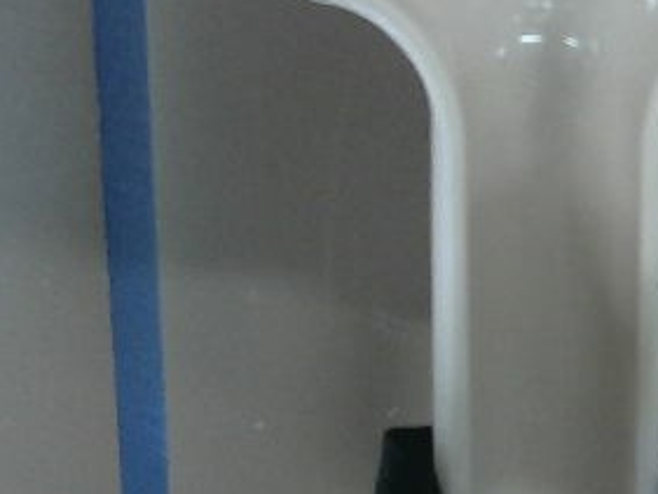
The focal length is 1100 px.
Along the camera's viewing axis, point (x=476, y=183) is 148 mm out.
The actual distance between point (x=289, y=232) and point (x=652, y=422) is close to 93 mm.
In camera coordinates, point (x=289, y=232) has a depth of 215 mm.
Measured point to point, point (x=640, y=254) and point (x=249, y=378) are 102 mm apart.
In camera coordinates, point (x=602, y=319) has a depth of 147 mm.
